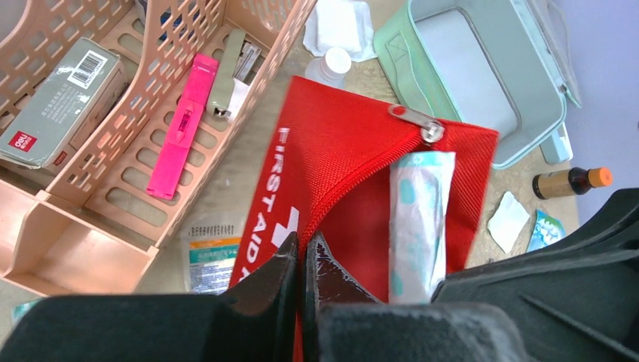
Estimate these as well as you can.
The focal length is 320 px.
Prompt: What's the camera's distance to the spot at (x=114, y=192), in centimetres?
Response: 30.9

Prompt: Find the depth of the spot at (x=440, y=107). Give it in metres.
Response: 0.407

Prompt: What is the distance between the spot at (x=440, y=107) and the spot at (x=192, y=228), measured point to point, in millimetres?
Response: 323

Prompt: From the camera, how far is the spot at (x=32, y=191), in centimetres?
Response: 26.0

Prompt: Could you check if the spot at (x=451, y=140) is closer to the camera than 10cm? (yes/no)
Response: no

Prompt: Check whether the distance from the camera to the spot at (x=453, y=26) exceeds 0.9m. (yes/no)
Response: no

